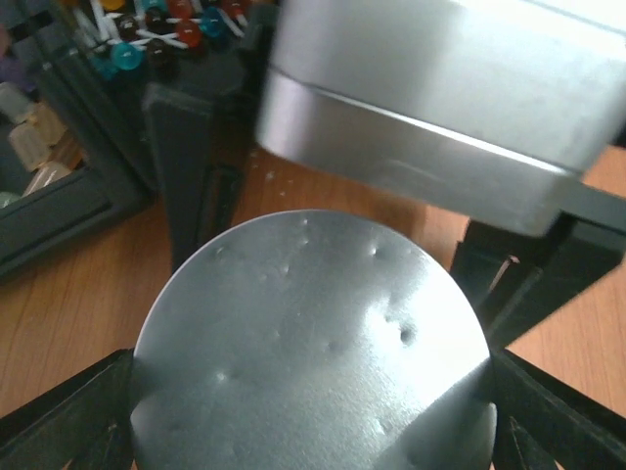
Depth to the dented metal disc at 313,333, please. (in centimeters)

About 8.7 centimeters from the camera.

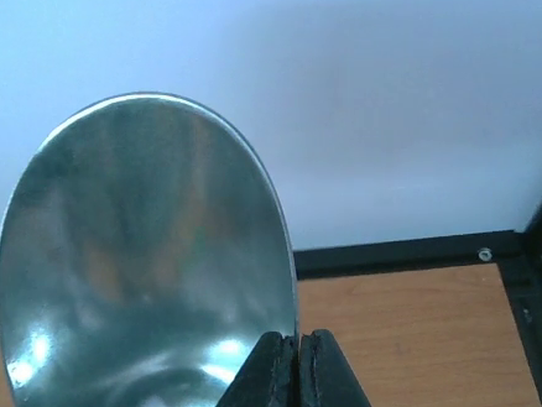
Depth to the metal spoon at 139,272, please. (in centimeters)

About 13.9 centimeters from the camera.

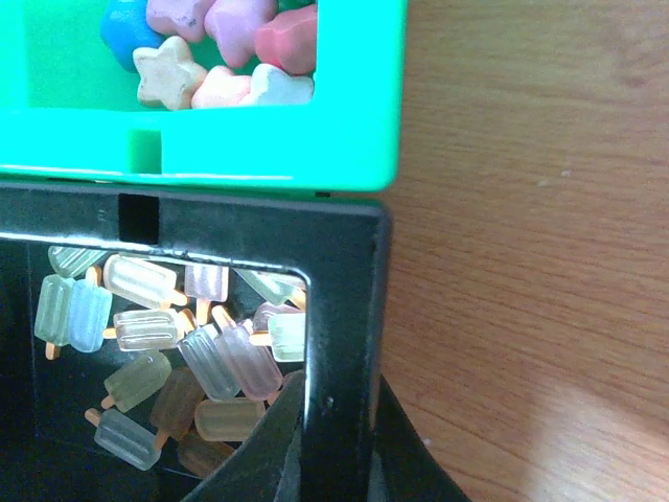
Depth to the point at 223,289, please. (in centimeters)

About 13.8 centimeters from the camera.

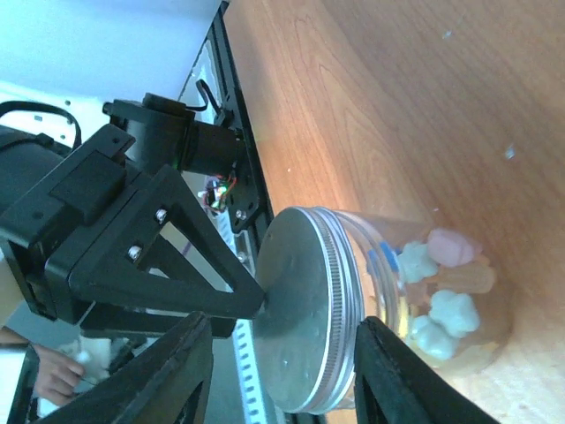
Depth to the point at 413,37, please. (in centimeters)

About 23.9 centimeters from the camera.

